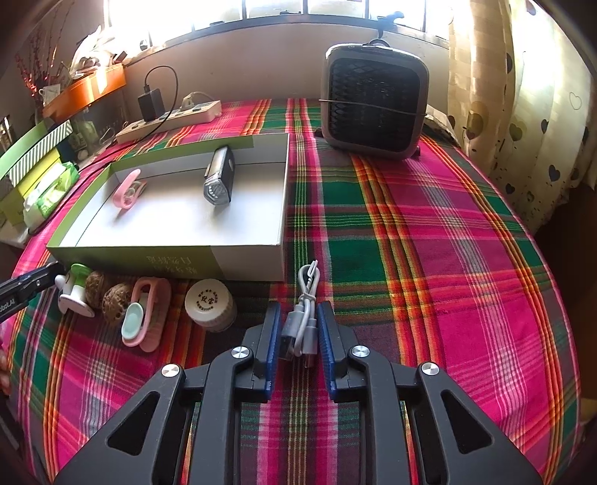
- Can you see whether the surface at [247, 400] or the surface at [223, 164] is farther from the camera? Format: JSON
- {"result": "surface at [223, 164]"}
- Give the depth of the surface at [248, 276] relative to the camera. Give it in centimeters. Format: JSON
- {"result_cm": 13.7}
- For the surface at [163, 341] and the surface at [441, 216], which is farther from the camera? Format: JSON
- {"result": "surface at [441, 216]"}
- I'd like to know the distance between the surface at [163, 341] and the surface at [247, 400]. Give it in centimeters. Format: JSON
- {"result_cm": 8.5}
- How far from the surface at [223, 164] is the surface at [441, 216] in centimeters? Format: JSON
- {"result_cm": 20.4}
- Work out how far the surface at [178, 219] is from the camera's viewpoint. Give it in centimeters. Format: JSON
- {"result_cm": 18.3}
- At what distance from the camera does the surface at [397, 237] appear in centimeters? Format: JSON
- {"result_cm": 16.5}
